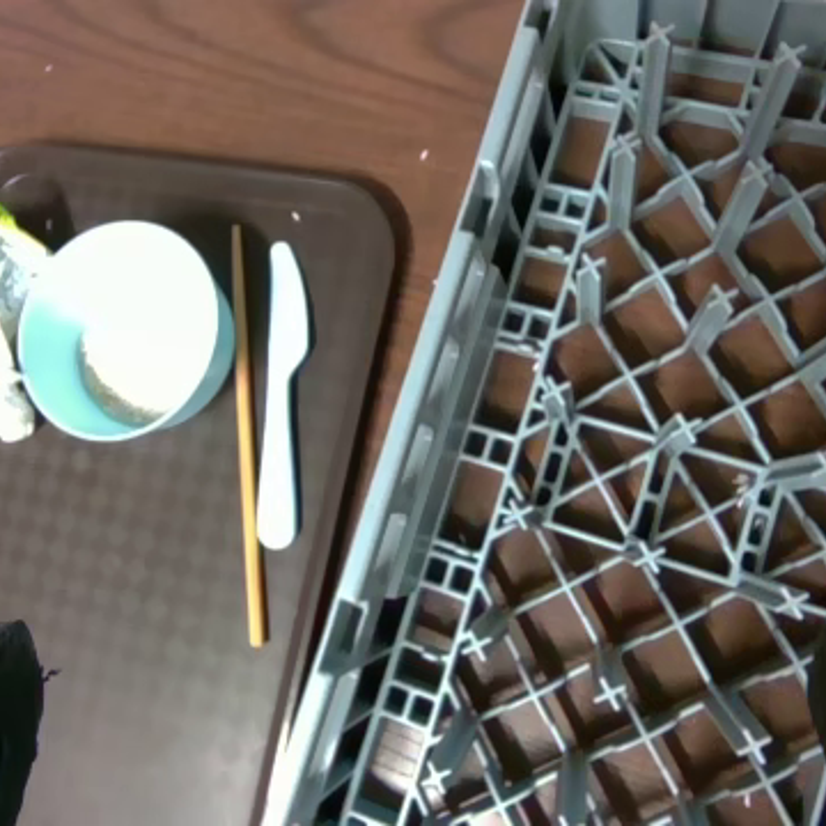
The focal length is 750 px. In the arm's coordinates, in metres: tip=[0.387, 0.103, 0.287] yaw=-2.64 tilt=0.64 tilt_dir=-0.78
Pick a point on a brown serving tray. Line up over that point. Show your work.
Brown serving tray: pixel (83, 531)
Going straight down, the gripper lands at: (550, 582)
Gap right in the image ≈ -0.269 m
Gap up in the image ≈ 0.025 m
Image right, in the arm's axes = (cos(yaw), sin(yaw)) = (cos(-2.64), sin(-2.64)) = (-0.877, -0.481)
Image up, in the arm's axes = (-sin(yaw), cos(yaw)) = (0.481, -0.877)
Move = gap right × image right + gap up × image up = -0.269 × (-0.877, -0.481) + 0.025 × (0.481, -0.877) = (0.248, 0.107) m
Goal = tip + move = (0.387, 0.103) + (0.248, 0.107) = (0.635, 0.210) m
Length of the move = √(0.248² + 0.107²) = 0.270 m
Lined up already (within 0.02 m)? 0.270 ≥ 0.02, so no
